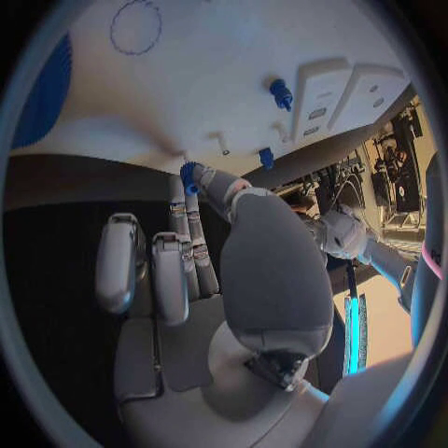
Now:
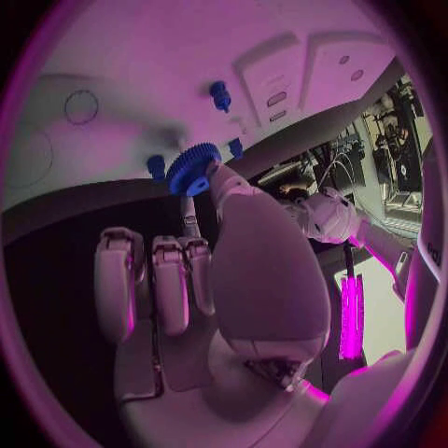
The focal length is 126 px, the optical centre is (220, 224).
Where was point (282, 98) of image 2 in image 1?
[321, 114]
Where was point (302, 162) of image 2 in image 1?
[304, 185]
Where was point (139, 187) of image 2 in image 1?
[157, 182]
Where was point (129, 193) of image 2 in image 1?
[144, 188]
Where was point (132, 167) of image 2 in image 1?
[161, 151]
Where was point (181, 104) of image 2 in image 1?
[244, 88]
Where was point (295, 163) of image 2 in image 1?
[297, 185]
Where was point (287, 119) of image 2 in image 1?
[315, 135]
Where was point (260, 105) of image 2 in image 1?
[304, 116]
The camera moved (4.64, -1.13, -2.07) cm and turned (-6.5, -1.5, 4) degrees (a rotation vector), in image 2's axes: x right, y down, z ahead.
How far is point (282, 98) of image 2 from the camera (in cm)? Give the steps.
Match in image 1: (321, 114)
Lens distortion: too large to triangulate
Depth ≈ 10.5 cm
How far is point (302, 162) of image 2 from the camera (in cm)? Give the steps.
Match in image 1: (304, 185)
Lens distortion: too large to triangulate
Depth ≈ 123.9 cm
